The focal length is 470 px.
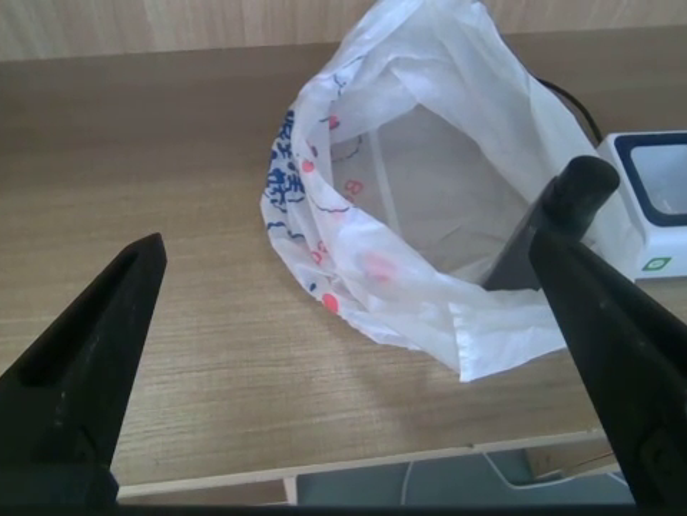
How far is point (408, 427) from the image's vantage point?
32.5 centimetres

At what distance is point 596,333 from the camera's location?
0.101 m

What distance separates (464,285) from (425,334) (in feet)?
0.126

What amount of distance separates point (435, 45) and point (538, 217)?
20.2cm

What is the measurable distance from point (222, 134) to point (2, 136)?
21.2cm

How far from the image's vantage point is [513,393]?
34.5 centimetres

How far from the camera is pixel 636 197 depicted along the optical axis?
383 mm

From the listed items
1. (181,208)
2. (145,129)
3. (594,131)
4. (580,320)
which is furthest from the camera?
(594,131)

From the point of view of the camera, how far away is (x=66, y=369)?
0.081 meters

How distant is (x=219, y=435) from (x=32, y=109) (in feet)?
1.250

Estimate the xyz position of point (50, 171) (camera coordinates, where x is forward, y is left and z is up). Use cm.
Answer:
(41.3, 26.7, 7.9)

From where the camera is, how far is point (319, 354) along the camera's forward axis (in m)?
0.343

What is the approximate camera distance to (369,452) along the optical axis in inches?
12.34

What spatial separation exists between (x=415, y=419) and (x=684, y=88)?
49.9 cm

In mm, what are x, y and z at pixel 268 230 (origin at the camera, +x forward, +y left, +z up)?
(365, 58, 21)

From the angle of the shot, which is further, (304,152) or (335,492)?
(335,492)

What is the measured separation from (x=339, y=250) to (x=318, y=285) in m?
0.041

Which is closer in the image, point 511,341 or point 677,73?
point 511,341

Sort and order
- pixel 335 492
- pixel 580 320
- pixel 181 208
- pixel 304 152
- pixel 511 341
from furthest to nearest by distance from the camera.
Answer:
pixel 335 492, pixel 181 208, pixel 304 152, pixel 511 341, pixel 580 320

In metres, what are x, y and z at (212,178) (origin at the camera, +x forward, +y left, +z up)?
(0.422, 0.118, 0.072)

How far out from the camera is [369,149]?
457mm

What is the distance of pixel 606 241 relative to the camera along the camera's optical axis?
0.338 metres

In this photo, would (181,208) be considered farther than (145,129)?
No
